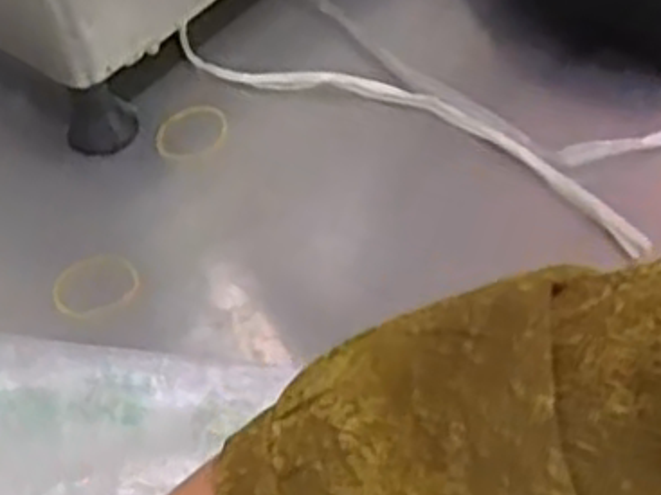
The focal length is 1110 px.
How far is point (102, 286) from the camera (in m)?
0.544
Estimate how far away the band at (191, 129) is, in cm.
61.5
